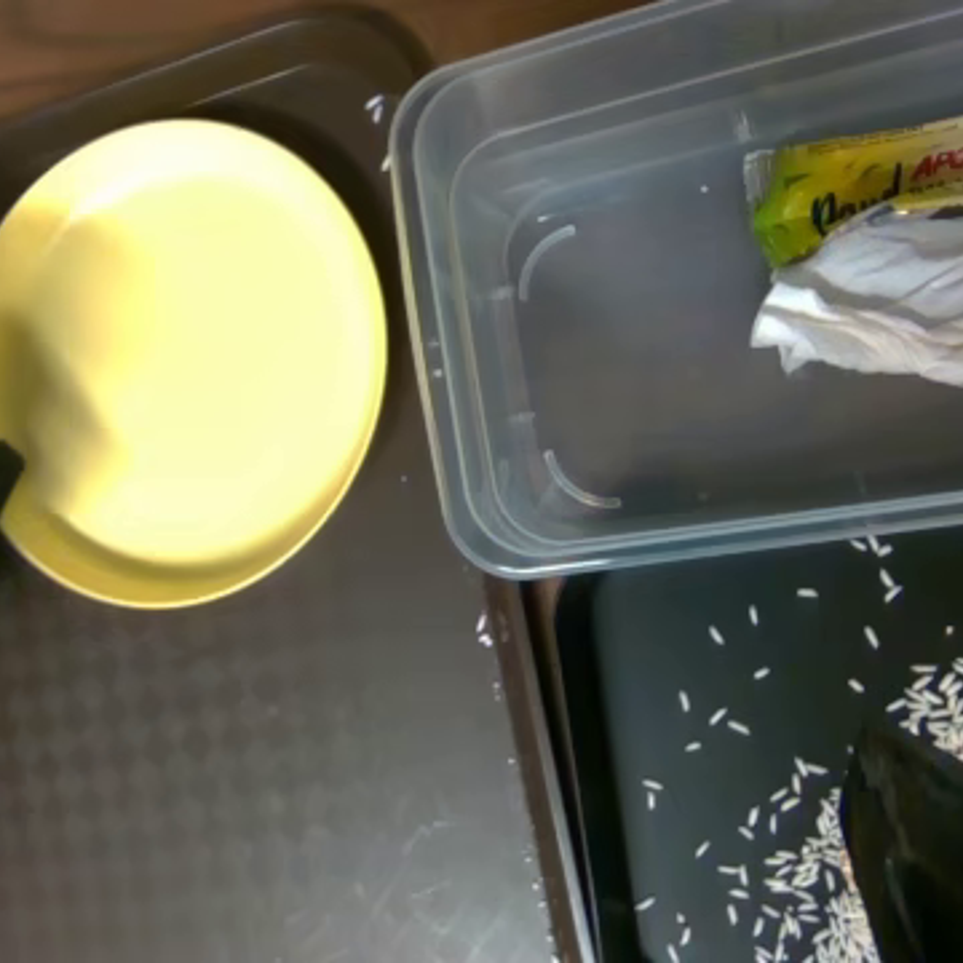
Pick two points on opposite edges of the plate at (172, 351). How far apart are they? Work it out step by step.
Physical size ≈ 18.8 cm
Edges: (169, 121), (169, 605)
Size in the image = 605 - 121 = 484 px
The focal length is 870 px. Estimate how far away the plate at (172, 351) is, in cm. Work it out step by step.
Distance = focal length * physical size / size in the image = 870 * 18.8 / 484 = 33.8 cm
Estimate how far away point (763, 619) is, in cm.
29.2
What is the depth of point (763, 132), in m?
0.28
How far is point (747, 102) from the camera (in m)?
0.28
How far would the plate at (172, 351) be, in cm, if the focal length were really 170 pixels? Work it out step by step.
Distance = focal length * physical size / size in the image = 170 * 18.8 / 484 = 6.6 cm
